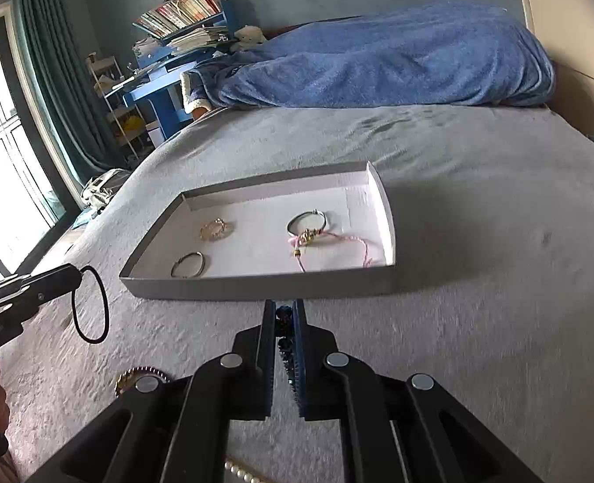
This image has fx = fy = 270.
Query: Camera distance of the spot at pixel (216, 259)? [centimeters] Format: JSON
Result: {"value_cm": 30.6}
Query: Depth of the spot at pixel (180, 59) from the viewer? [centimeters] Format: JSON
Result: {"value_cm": 107.3}
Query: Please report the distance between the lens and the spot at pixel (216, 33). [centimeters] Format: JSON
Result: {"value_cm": 100.0}
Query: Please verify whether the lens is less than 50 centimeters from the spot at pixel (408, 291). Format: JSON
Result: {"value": true}
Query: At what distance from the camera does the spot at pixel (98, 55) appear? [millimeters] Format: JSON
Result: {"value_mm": 1335}
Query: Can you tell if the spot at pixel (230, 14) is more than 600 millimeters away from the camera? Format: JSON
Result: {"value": true}
